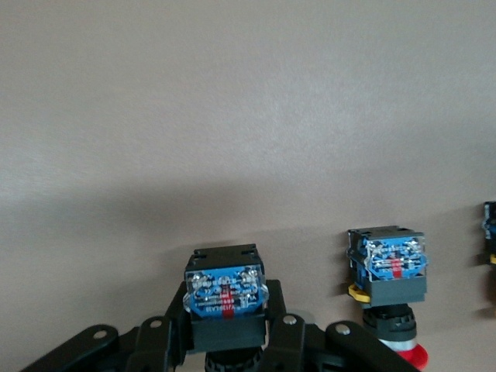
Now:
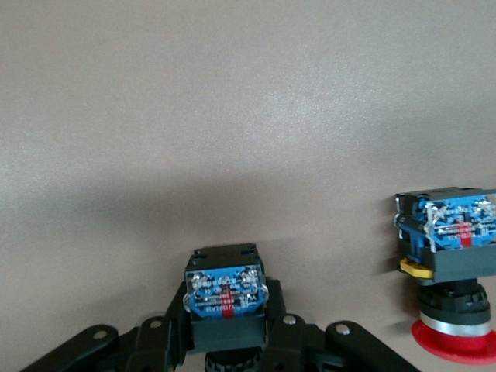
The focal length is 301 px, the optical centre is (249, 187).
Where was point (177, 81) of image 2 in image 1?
[170, 130]
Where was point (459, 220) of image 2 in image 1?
[392, 256]
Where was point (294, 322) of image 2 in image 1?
on the gripper
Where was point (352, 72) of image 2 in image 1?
[314, 129]
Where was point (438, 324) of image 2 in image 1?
hidden
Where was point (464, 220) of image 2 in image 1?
[396, 256]
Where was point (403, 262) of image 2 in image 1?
[350, 287]
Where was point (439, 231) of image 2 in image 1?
[376, 264]
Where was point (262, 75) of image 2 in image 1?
[240, 128]
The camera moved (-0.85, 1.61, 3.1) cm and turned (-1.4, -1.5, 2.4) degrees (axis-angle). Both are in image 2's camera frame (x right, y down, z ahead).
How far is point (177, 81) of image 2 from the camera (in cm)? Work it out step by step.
In image 1: (170, 130)
Lens distortion: small
Without the rotation = (170, 130) rotated by (1.4, 1.5, -2.4) degrees = (176, 126)
Parallax in y = 126 - 81 = 45 px
Pixels from centre = 126 - 187 = -61 px
Depth = (focal length × move down - pixels from centre × move ahead) / parallax = (301 × 1.61 - (-61) × 3.1) / 45 = (484.61 - (-189.1)) / 45 = 673.71 / 45 = 15.0 cm
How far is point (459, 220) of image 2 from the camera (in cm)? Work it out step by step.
In image 1: (392, 256)
Lens distortion: small
Without the rotation = (392, 256) rotated by (1.4, 1.5, -2.4) degrees = (404, 243)
Parallax in x = 404 - 459 = -55 px
Pixels from centre = 404 - 249 = 155 px
Depth = (focal length × move right - pixels from centre × move ahead) / parallax = (301 × (-0.85) - 155 × 3.1) / (-55) = (-255.85 - 480.5) / (-55) = -736.35 / (-55) = 13.4 cm
